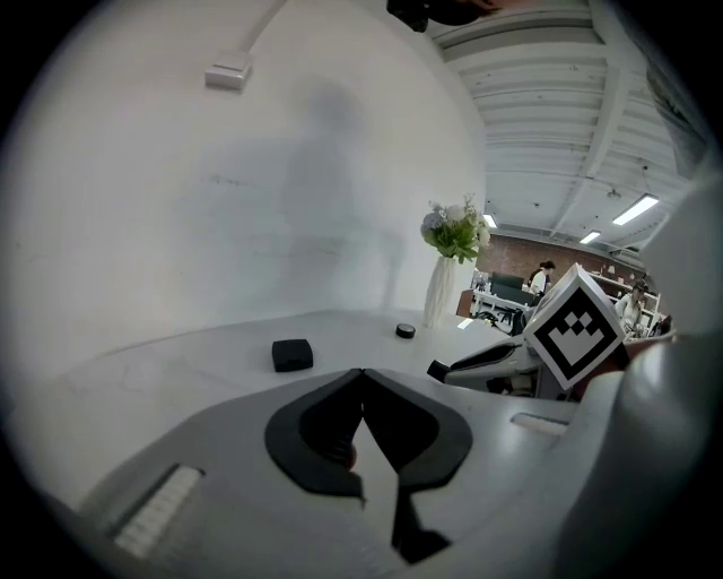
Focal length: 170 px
How far from the camera would you say the spot at pixel column 440, row 150 is in inches?
~27.3in
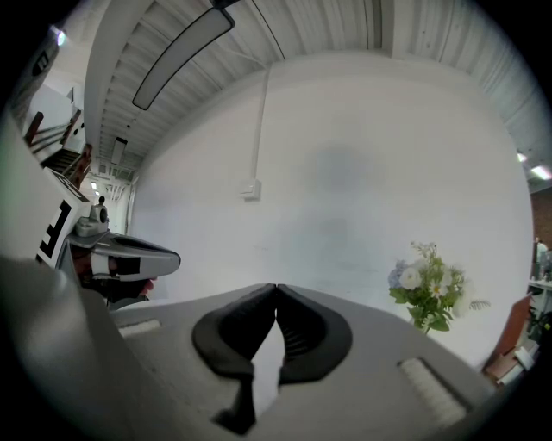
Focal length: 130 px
How far from the camera would you say the spot at pixel column 323, row 167 is in inches?
~19.5in
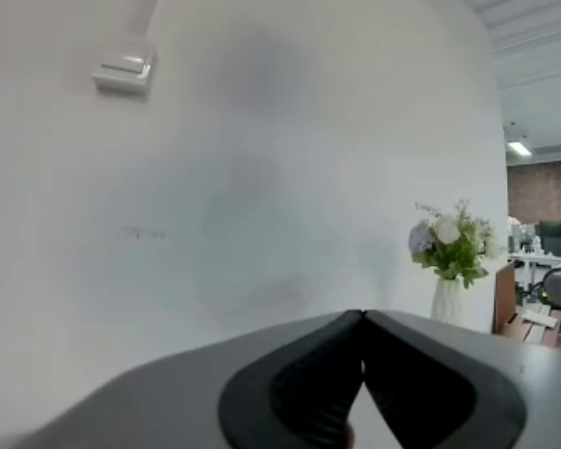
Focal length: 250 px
How far from the camera would you say the spot at pixel column 556, row 260 is in inches?
~75.3in
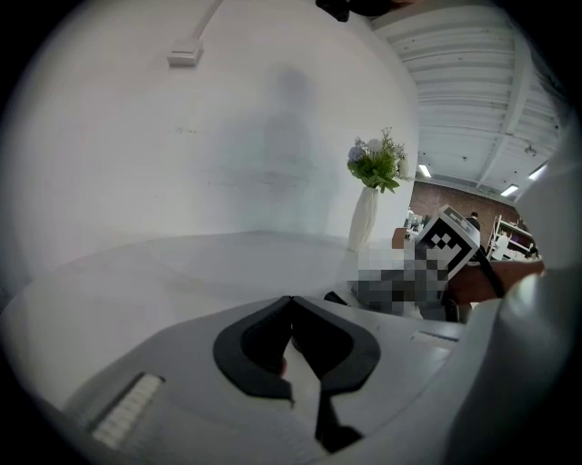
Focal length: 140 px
How far from the camera would you say the spot at pixel column 167, row 253 is in inches?
~10.5in
